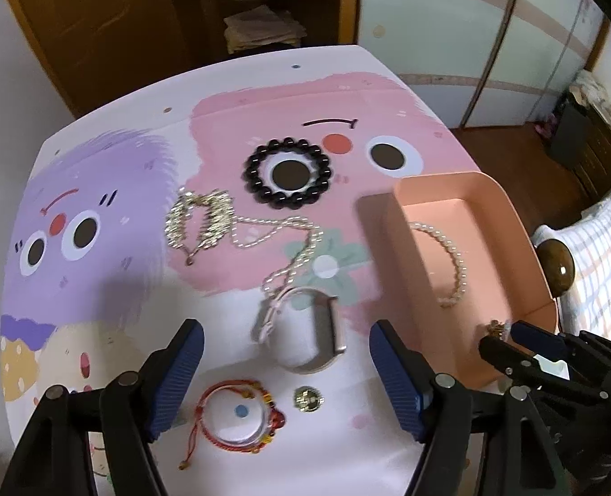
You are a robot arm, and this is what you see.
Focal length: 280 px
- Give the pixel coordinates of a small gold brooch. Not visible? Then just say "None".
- [308, 399]
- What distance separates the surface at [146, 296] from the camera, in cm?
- 21.4 centimeters
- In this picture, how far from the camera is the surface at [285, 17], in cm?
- 85.9 centimeters
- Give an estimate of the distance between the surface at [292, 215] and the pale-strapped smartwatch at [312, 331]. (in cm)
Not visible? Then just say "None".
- 10.5 centimeters
